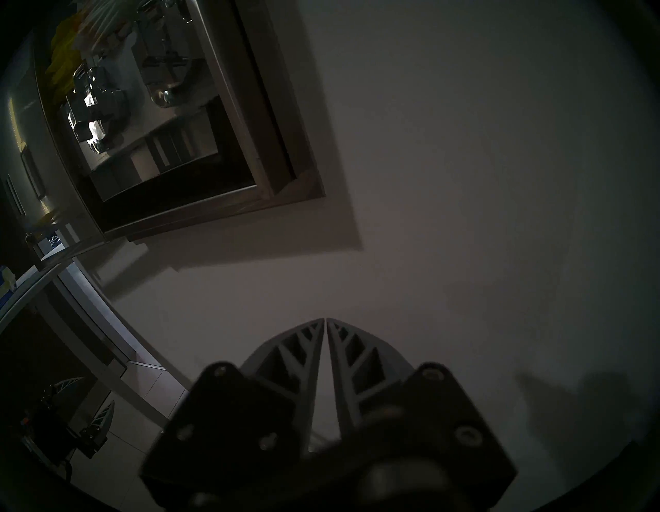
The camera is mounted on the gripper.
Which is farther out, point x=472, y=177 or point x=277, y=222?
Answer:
Point x=277, y=222
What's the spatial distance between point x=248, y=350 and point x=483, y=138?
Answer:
Around 487 mm
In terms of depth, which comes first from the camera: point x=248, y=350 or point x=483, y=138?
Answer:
Point x=483, y=138
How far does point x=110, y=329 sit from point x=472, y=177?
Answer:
Around 2310 mm
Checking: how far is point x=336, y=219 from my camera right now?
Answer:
Around 270 mm
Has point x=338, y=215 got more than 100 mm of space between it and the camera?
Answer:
Yes
